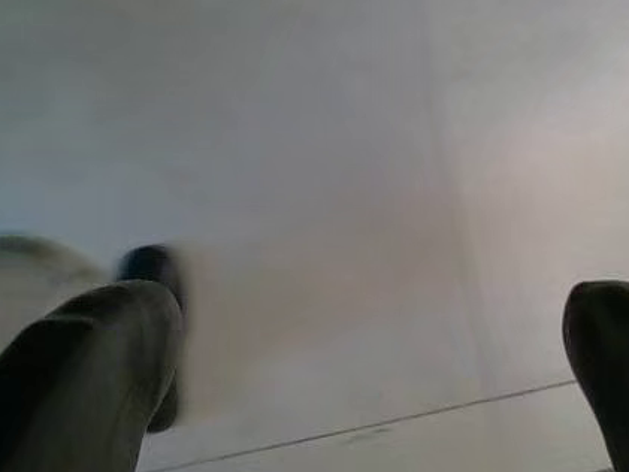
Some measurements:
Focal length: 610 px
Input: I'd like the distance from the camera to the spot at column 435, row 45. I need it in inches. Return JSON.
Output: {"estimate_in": 24.8}
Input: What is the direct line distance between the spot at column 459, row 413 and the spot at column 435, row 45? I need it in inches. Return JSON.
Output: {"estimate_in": 15.7}
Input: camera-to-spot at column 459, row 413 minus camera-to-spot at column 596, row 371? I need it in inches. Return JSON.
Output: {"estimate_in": 22.2}
